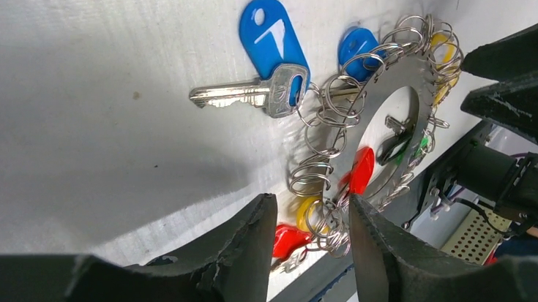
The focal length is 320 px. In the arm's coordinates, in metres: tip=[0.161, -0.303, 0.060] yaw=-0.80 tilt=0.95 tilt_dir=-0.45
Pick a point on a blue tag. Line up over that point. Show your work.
Blue tag: at (268, 37)
Spot straight below the gripper: (261, 174)
Offset right in the picture ≈ 0.006 m
Offset up in the picture ≈ 0.068 m
Picture right, in the arm's axes = (cos(yaw), sin(yaw)) = (cos(-0.80), sin(-0.80)) = (0.697, -0.717)
Picture up, in the arm's axes = (-sin(yaw), cos(yaw)) = (0.717, 0.697)
Move = offset right × picture right + offset up × picture up = 0.006 × (0.697, -0.717) + 0.068 × (0.717, 0.697) = (0.053, 0.043) m
Goal = tip + move = (0.161, -0.303) + (0.053, 0.043) = (0.214, -0.260) m
Distance to move = √(0.053² + 0.043²) = 0.068 m
Already lined up (within 0.02 m)? 0.068 ≥ 0.02, so no
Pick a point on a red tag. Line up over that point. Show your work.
Red tag: at (293, 238)
Spot straight below the gripper: (261, 174)
Offset right in the picture ≈ 0.015 m
Offset up in the picture ≈ -0.059 m
Picture right, in the arm's axes = (cos(yaw), sin(yaw)) = (cos(-0.80), sin(-0.80)) = (0.697, -0.717)
Picture up, in the arm's axes = (-sin(yaw), cos(yaw)) = (0.717, 0.697)
Move = offset right × picture right + offset up × picture up = 0.015 × (0.697, -0.717) + (-0.059) × (0.717, 0.697) = (-0.032, -0.052) m
Goal = tip + move = (0.161, -0.303) + (-0.032, -0.052) = (0.129, -0.355) m
Distance to move = √((-0.032)² + (-0.052)²) = 0.061 m
Already lined up (within 0.02 m)? 0.061 ≥ 0.02, so no
